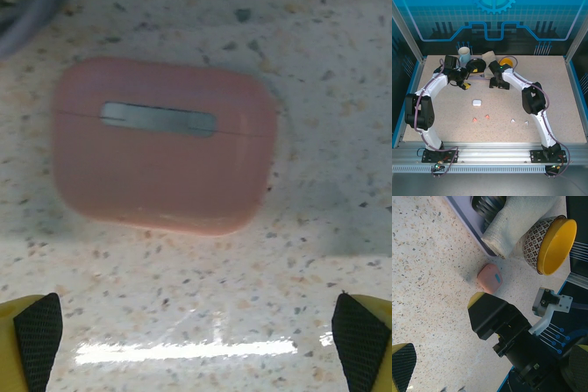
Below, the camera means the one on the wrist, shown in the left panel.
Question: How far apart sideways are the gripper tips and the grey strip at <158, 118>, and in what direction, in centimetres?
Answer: Left: 1.1 cm

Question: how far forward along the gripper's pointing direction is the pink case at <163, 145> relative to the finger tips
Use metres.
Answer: 0.027 m

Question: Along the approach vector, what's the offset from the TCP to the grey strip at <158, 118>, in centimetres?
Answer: 2.9 cm

